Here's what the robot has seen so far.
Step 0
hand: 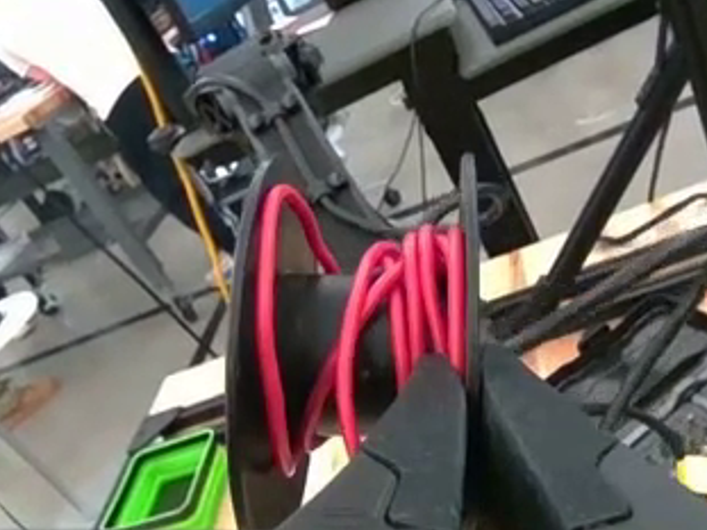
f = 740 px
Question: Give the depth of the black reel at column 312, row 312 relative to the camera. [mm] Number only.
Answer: 129

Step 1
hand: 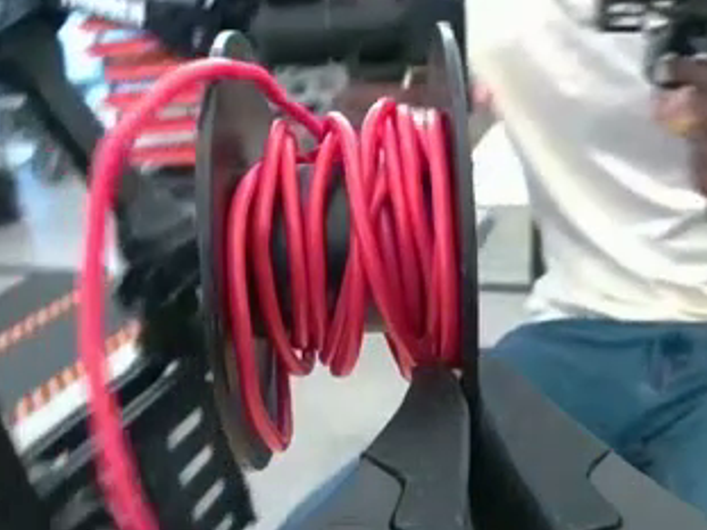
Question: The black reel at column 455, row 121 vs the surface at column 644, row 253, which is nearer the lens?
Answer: black reel at column 455, row 121

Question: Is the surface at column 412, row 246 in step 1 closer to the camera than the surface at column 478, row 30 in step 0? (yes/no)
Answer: Yes

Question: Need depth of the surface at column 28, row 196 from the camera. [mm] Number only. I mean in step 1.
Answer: 5046

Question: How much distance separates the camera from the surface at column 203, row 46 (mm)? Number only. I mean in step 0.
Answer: 975

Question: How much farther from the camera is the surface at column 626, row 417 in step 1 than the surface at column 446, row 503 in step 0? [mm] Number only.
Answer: 689

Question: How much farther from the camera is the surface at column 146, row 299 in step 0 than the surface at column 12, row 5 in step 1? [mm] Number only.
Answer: 2735

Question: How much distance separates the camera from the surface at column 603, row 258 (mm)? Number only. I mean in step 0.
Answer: 790

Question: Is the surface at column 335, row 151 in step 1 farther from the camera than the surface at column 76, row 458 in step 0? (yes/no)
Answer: No

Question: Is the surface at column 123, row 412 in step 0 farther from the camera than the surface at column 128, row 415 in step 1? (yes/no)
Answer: Yes

